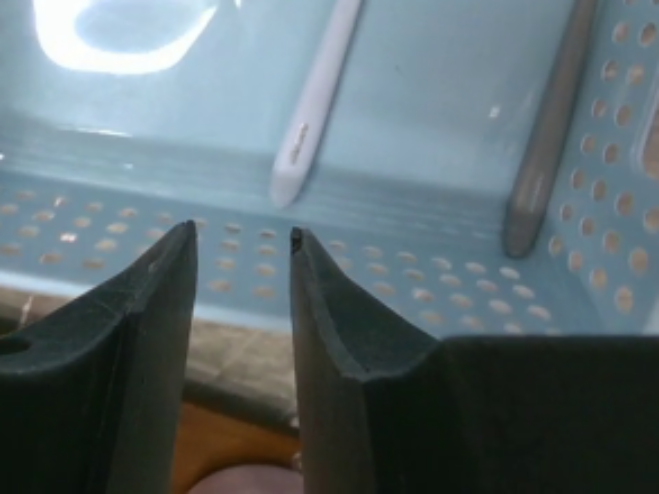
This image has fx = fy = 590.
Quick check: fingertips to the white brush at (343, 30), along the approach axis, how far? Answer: 4.7 in
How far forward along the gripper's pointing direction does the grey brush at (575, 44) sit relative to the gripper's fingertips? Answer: 4.4 in
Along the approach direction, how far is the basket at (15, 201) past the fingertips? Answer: 2.4 in
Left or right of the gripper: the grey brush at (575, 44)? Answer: Right
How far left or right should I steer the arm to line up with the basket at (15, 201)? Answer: Left: 3.8 in
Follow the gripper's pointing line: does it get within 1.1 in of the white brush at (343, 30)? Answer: No
